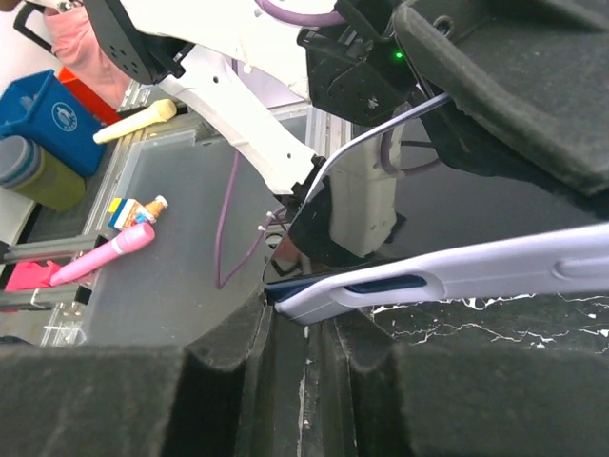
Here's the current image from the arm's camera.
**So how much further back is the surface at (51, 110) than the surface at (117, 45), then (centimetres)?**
approx. 160.9 cm

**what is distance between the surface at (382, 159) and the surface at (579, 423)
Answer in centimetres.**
approx. 9.1 cm

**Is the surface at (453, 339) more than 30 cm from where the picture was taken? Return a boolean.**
true

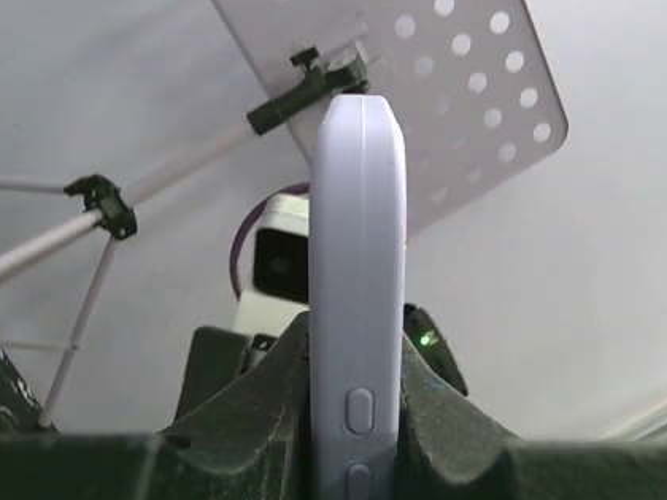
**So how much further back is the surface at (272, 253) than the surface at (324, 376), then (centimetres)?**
approx. 17.6 cm

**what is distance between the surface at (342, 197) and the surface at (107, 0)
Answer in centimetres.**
approx. 76.2 cm

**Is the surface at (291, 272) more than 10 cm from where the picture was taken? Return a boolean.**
true

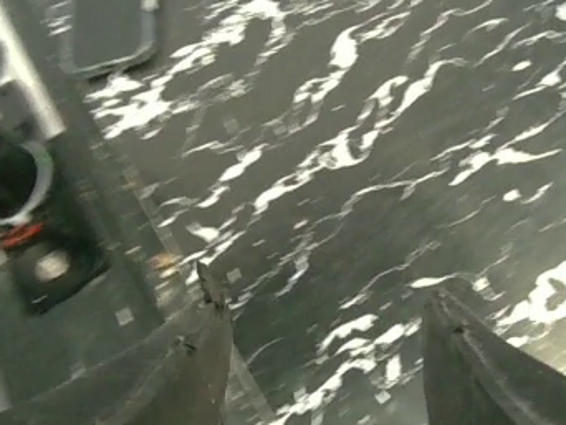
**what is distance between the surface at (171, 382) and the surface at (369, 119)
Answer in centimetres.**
approx. 34.5 cm

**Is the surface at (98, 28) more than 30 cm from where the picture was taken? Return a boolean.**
true

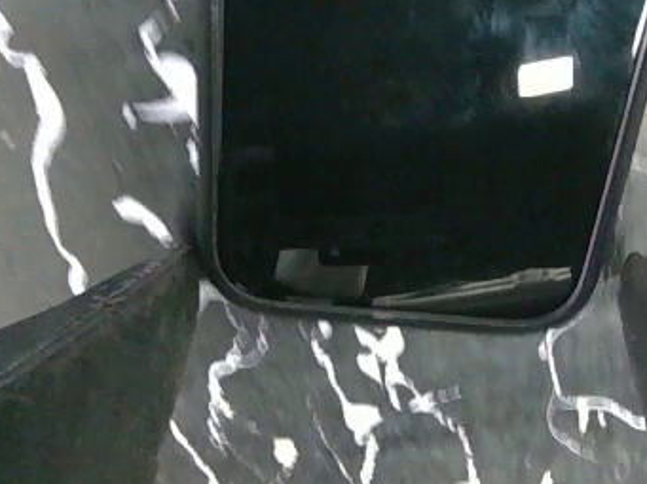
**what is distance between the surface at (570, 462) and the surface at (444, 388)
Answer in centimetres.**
approx. 4.0 cm

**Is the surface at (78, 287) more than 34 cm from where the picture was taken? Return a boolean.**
false

